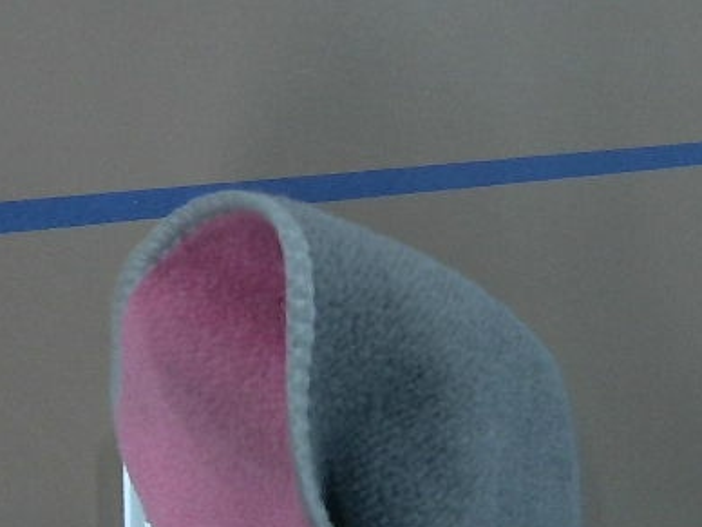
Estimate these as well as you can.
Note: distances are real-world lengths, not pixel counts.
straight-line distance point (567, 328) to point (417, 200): 8 centimeters
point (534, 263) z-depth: 33 centimeters
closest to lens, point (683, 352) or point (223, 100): point (223, 100)
